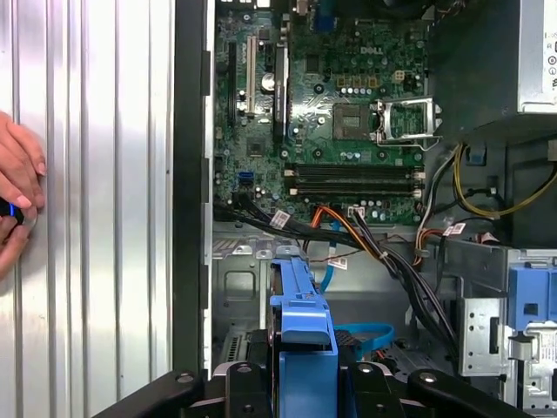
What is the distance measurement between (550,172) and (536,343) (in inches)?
7.36

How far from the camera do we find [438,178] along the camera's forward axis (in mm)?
401

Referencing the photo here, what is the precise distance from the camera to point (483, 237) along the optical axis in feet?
1.161

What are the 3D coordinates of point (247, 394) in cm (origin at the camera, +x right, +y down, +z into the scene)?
(-0.8, 5.0, 9.5)

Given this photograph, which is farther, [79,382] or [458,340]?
[79,382]

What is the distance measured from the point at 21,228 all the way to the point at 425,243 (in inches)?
18.06

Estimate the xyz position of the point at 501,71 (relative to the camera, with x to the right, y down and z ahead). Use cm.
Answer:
(18.7, -11.7, 28.3)

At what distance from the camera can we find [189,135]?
241 mm

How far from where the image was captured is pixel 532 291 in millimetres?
255

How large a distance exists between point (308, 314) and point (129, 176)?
1.151 ft

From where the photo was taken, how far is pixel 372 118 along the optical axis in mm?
403

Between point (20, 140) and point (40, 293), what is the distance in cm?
18.2

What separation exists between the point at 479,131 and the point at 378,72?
135 mm

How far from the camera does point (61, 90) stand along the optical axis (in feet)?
1.340

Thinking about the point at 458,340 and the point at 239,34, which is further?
the point at 239,34

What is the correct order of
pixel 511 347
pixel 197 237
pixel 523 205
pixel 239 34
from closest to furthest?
1. pixel 197 237
2. pixel 511 347
3. pixel 523 205
4. pixel 239 34

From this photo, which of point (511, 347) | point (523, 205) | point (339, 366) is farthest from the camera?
point (523, 205)

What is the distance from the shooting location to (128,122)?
0.413 metres

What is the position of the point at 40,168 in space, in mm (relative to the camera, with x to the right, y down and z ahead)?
(-275, -52, 399)

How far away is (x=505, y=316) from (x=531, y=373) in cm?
5.1

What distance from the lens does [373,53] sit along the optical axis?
40.1 cm

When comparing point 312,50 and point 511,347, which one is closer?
point 511,347

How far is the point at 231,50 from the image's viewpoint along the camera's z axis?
15.38 inches
